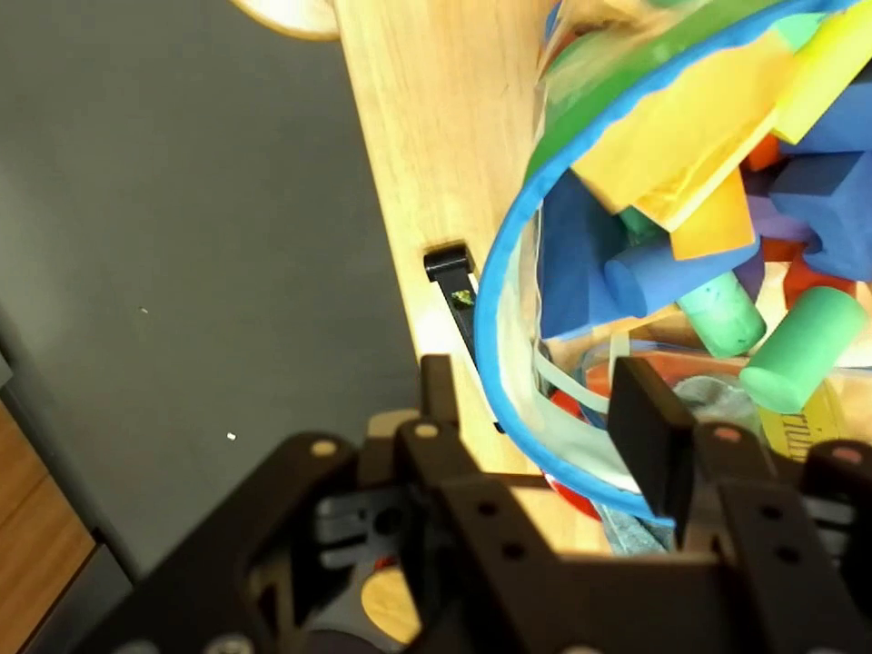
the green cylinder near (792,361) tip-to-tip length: 8.2 cm
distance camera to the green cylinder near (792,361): 38.8 cm
